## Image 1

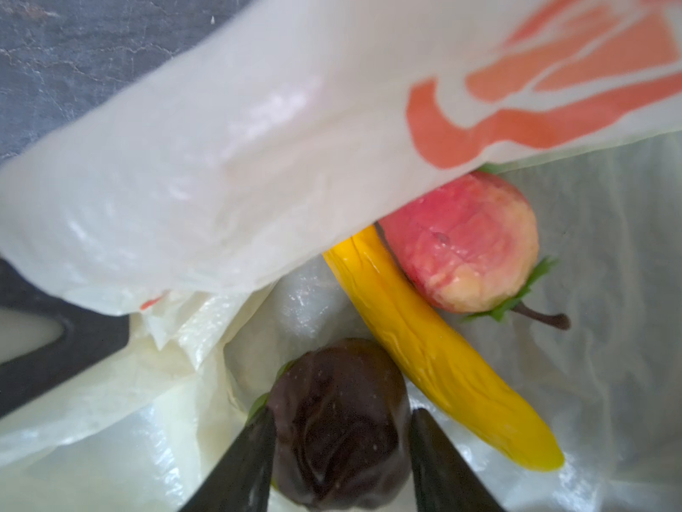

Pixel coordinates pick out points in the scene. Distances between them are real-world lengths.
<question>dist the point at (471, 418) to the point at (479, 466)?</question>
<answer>48mm</answer>
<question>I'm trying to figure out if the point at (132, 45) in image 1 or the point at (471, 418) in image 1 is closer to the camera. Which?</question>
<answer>the point at (471, 418) in image 1</answer>
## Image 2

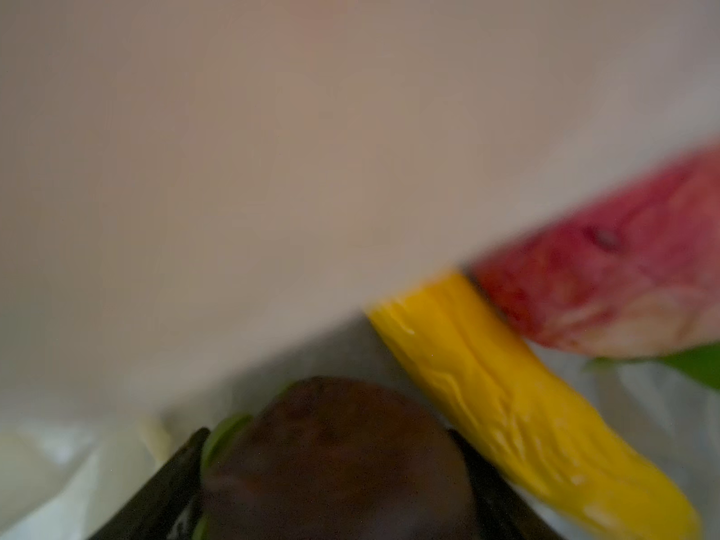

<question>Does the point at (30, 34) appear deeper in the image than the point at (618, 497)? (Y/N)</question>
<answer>Y</answer>
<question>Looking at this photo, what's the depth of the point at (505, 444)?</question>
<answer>73mm</answer>
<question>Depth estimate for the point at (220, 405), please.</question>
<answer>99mm</answer>
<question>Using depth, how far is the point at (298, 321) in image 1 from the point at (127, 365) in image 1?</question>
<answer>73mm</answer>
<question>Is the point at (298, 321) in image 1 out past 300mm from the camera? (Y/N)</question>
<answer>N</answer>
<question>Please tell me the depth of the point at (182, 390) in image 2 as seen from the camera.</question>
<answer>99mm</answer>
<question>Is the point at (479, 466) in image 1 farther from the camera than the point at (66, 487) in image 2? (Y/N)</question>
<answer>Y</answer>
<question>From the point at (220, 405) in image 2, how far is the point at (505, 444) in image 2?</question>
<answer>85mm</answer>
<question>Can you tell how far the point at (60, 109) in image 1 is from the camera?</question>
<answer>187mm</answer>
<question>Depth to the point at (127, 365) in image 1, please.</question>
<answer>88mm</answer>
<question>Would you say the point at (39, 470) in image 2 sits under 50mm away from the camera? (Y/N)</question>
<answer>N</answer>
